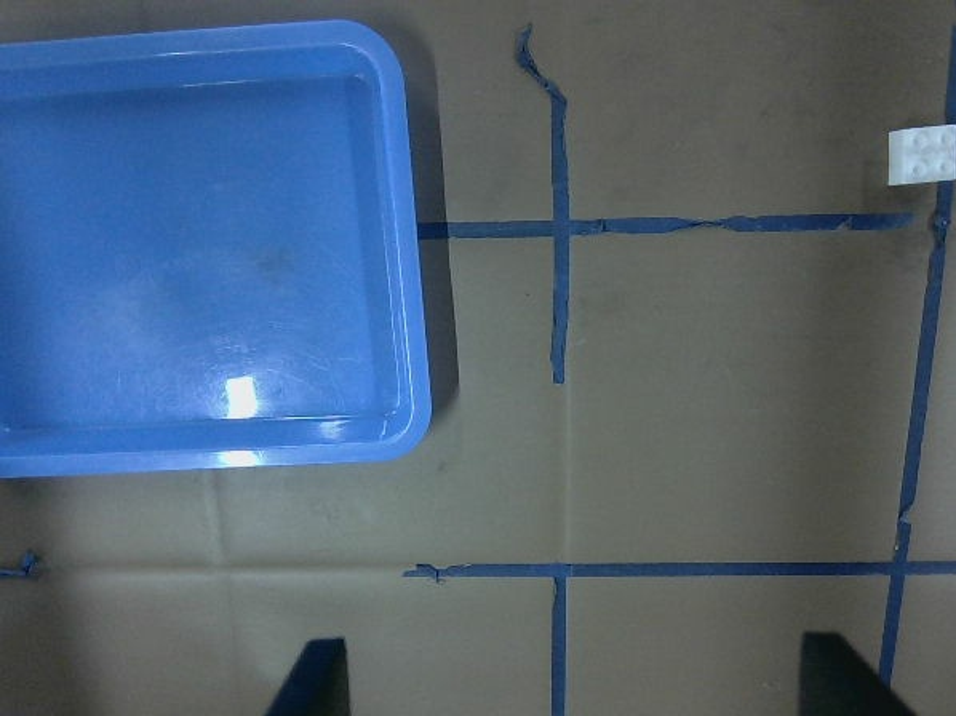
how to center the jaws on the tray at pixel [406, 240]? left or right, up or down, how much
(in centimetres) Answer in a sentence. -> I'd say 7.8 centimeters to the left and 11.1 centimeters up.
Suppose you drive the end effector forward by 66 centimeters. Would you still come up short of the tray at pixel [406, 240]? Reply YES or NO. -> NO
